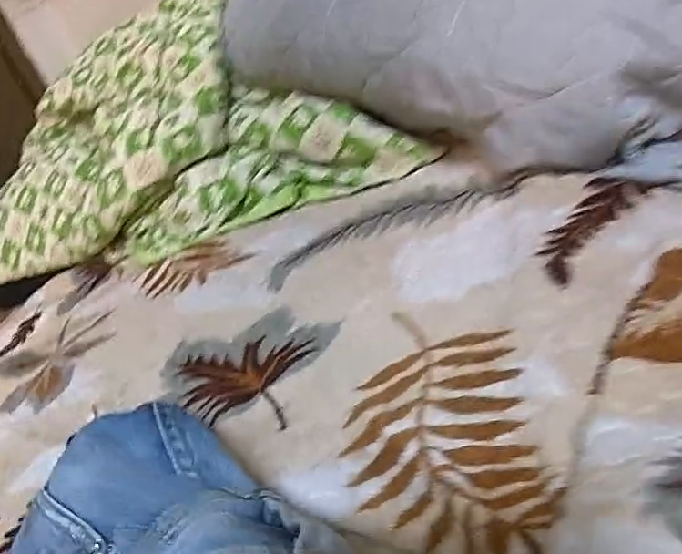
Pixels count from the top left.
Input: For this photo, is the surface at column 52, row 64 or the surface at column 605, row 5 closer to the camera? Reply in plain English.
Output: Closer: the surface at column 605, row 5
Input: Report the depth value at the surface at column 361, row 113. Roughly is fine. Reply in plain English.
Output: Roughly 55 centimetres.
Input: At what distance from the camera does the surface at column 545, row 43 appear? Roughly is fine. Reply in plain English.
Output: 38 centimetres or so.
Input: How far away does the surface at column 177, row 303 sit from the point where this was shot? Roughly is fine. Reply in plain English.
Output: Roughly 51 centimetres.
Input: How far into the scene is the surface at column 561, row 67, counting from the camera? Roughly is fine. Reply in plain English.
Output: 37 centimetres.
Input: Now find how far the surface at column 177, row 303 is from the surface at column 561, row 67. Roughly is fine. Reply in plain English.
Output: Best guess: 38 centimetres.
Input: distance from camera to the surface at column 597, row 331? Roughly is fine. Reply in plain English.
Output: About 29 centimetres from the camera.
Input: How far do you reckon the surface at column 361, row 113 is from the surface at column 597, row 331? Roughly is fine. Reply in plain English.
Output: Straight line: 35 centimetres.
